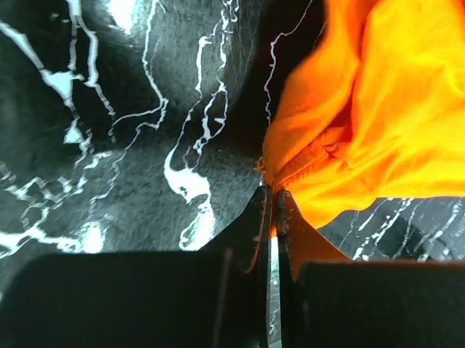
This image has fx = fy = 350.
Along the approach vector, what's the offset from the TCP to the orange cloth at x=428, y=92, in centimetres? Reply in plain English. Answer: The approach depth from the fingertips to the orange cloth is about 9.3 cm.
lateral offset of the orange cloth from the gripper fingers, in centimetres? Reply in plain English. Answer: The side offset from the fingertips to the orange cloth works out to 9.7 cm to the right.
